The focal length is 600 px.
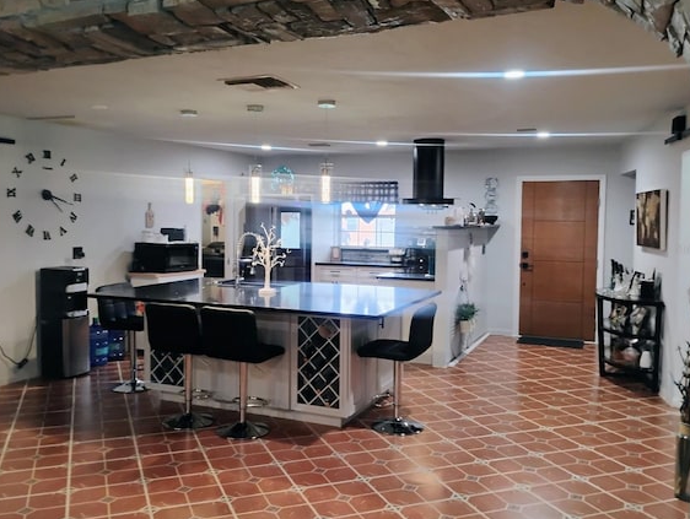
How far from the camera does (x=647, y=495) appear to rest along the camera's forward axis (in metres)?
3.34

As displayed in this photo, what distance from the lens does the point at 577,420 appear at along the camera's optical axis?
4.56 m

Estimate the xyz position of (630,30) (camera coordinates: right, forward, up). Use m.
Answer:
(1.28, 2.70, 1.03)

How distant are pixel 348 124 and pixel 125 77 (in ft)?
7.66

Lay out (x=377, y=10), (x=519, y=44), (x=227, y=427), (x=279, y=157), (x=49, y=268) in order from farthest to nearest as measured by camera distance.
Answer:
(x=279, y=157)
(x=49, y=268)
(x=227, y=427)
(x=519, y=44)
(x=377, y=10)

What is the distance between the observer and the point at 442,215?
698 cm

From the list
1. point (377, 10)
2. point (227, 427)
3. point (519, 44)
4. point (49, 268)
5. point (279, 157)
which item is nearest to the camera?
point (377, 10)

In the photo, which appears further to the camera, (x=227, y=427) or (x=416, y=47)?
(x=227, y=427)

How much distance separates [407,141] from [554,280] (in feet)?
8.65

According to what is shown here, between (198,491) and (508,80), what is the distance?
3013 mm

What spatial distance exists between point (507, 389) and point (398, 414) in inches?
54.2

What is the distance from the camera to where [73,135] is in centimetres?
586

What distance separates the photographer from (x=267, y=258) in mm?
4783

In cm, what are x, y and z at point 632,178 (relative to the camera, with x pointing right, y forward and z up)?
(340, 715, 96)

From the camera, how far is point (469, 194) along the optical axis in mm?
7916

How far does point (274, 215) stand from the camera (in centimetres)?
863

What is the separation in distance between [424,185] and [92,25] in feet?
16.4

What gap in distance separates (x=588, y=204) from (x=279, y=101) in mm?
4618

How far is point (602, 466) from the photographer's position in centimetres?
371

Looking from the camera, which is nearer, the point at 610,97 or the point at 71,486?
the point at 71,486

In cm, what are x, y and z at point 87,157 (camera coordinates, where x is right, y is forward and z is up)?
(-263, 605, 104)

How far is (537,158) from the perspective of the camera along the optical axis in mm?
7560

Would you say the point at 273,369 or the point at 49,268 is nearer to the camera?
the point at 273,369
